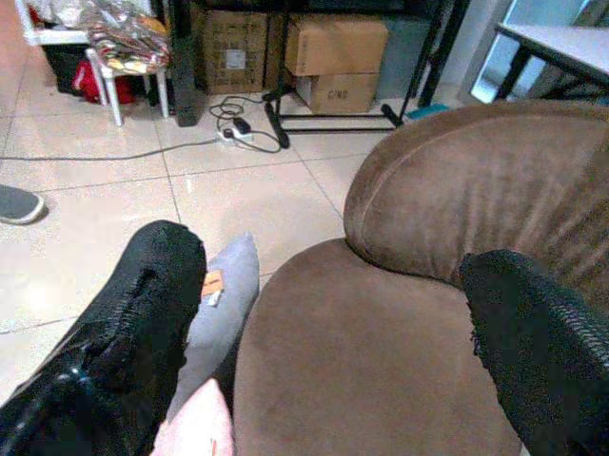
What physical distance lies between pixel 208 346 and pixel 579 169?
0.634 meters

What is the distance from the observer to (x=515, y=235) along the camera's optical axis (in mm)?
648

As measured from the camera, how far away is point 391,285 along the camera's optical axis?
707 millimetres

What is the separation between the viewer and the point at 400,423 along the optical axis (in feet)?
1.668

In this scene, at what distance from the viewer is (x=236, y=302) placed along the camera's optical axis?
0.657 m

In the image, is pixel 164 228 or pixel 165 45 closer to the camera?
pixel 164 228

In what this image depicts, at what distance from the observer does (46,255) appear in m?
1.137

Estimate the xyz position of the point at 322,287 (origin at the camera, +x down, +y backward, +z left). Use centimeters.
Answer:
(10.8, -67.3, -2.7)

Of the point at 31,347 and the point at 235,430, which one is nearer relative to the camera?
the point at 235,430

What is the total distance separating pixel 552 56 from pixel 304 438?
2.858ft

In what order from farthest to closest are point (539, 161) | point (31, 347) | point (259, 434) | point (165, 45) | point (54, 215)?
1. point (165, 45)
2. point (54, 215)
3. point (31, 347)
4. point (539, 161)
5. point (259, 434)

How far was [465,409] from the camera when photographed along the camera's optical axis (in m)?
0.541

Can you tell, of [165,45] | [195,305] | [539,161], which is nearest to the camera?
[195,305]

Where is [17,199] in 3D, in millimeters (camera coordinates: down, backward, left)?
(-85, -1214, 912)

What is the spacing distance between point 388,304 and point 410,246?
0.114m

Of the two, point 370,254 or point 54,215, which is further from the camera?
point 54,215

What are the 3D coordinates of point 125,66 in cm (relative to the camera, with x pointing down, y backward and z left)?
(-62.4, -149.8, 70.7)

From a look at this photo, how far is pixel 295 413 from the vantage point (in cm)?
51.4

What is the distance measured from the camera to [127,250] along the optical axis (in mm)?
84

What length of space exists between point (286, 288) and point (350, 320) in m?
0.126

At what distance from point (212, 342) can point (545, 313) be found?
0.585 meters

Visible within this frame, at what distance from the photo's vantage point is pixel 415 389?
0.548m

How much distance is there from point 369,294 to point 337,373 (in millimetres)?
168
